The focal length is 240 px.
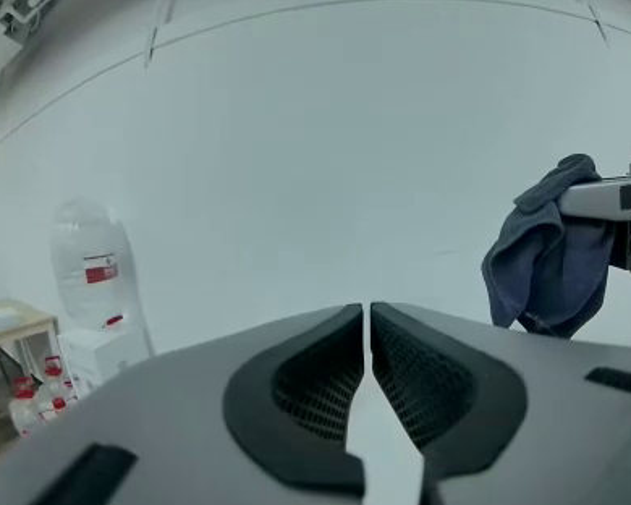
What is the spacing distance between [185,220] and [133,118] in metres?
0.58

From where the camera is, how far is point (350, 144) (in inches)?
30.51

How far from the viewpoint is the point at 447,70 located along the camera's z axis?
0.65m

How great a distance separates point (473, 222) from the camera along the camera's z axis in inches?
28.52

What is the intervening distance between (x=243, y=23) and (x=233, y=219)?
858 mm

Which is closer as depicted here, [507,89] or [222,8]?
[507,89]

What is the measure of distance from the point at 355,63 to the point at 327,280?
80.7 centimetres

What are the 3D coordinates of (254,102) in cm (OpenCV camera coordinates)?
(-25.2, -55.4, 81.5)

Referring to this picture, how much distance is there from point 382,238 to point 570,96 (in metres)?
1.05

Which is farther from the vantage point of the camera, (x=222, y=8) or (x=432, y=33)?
(x=222, y=8)

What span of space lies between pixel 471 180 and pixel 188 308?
1.18 metres

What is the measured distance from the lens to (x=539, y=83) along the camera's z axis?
1.886ft

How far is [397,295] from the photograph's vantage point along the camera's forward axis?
0.82 metres

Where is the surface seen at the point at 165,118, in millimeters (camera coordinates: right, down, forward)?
(-673, -532, 894)

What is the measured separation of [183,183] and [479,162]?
1.13 m

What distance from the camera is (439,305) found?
0.79 metres

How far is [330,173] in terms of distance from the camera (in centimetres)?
80.4

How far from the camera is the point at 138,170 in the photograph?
0.95m

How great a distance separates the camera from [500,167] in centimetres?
67.7

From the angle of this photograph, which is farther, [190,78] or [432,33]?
[190,78]

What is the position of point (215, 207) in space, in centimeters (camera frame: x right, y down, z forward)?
(-37.8, -15.5, 90.3)
